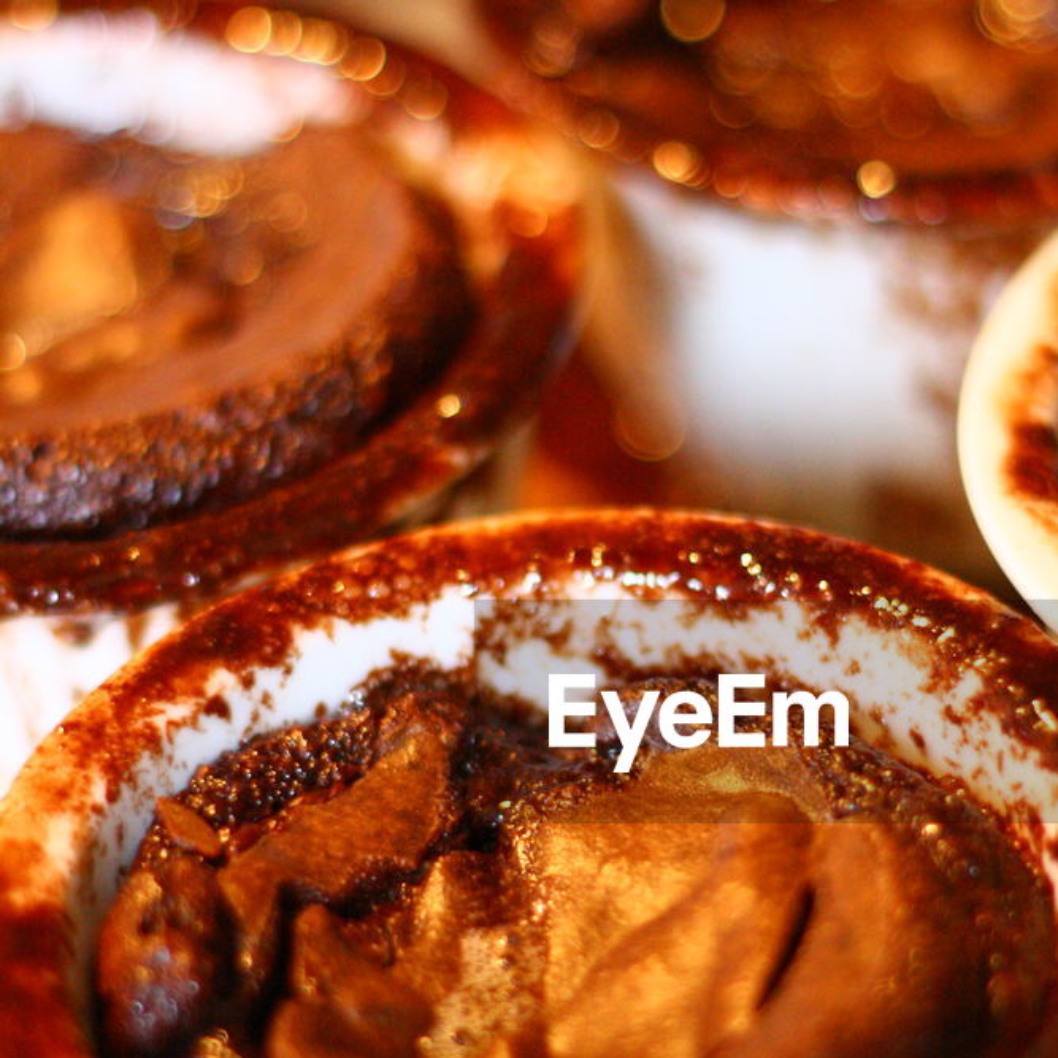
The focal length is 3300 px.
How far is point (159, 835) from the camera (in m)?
0.260
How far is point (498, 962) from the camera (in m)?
0.253
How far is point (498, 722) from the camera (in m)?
0.278
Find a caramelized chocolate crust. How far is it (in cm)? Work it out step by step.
Position in the image: (562, 971)
Opposite edges: (99, 971), (1057, 963)
Span in the image = sqrt((1057 - 99)^2 + (971 - 963)^2) = 958 px
Physical span: about 7.2 cm
Depth = focal length * physical span / span in the image = 3300 * 7.2 / 958 = 24.8 cm
